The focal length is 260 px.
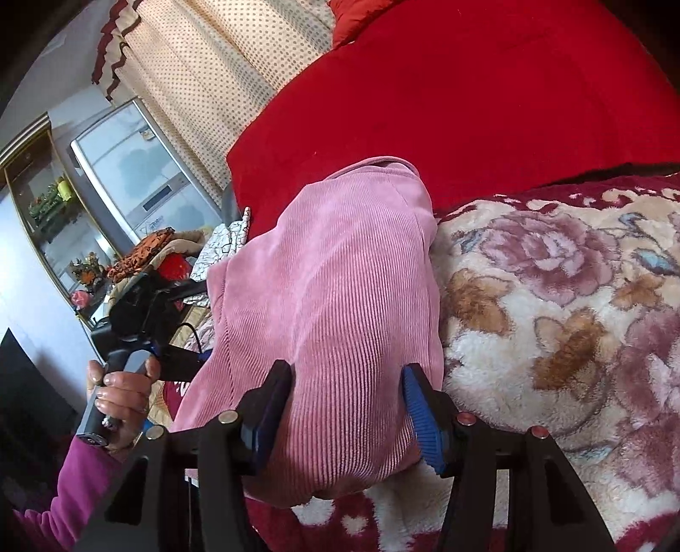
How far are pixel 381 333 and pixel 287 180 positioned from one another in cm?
66.8

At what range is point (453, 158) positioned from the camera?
365mm

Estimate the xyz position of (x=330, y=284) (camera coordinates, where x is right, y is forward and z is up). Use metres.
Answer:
(-0.007, 0.138, 0.008)

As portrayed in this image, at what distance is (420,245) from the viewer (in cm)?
16.2

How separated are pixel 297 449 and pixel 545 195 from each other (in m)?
0.367

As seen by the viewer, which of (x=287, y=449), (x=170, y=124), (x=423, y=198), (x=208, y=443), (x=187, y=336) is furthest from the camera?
(x=170, y=124)

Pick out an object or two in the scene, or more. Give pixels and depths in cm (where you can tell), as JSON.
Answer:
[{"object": "floral blanket", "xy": [574, 319]}, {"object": "screen", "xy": [136, 178], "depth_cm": 93.8}]

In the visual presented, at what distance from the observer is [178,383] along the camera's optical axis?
0.491m

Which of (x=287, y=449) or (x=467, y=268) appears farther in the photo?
(x=467, y=268)

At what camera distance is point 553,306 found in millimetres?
138

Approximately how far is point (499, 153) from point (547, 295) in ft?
0.962

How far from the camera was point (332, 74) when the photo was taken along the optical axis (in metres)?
0.472

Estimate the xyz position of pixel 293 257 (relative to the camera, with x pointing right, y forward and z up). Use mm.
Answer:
(-36, 180, 29)

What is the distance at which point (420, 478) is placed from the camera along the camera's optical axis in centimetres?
11.7

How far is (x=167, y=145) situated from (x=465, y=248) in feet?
5.213

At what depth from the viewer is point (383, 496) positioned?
12.0cm

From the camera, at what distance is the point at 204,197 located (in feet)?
4.015

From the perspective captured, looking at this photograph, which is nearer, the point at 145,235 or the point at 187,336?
the point at 187,336
